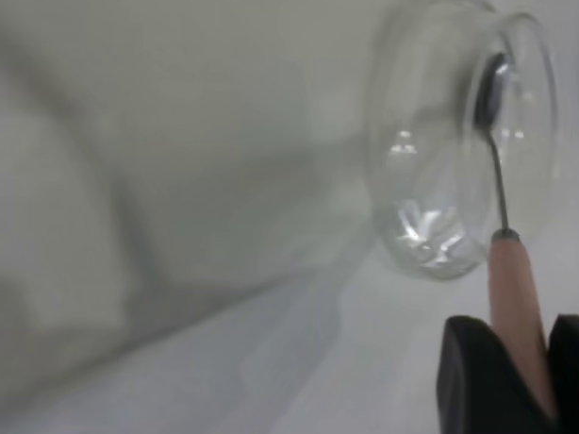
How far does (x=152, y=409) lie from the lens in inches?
4.82

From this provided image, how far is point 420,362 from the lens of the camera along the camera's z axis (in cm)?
20.9

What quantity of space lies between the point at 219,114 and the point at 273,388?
0.072 m

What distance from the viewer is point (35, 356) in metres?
0.102

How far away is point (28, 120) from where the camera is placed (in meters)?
0.098

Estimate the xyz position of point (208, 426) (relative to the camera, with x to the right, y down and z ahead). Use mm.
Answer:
(-19, 49, 135)

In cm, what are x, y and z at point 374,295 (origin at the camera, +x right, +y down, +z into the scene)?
(2.7, 2.5, 18.2)

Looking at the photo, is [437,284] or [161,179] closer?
[161,179]

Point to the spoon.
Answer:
(512, 277)

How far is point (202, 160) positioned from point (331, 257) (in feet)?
0.177

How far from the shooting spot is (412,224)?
19.2 cm

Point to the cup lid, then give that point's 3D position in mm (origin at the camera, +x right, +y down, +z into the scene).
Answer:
[431, 192], at (49, -8, 199)

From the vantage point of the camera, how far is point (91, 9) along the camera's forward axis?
0.341 ft

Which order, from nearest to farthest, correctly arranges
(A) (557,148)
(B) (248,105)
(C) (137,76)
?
(C) (137,76) → (B) (248,105) → (A) (557,148)

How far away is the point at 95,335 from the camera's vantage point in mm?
111

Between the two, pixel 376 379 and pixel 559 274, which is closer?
pixel 376 379

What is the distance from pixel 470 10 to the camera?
20.6cm

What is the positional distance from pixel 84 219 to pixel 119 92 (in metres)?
0.024

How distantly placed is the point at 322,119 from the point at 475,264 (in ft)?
0.377
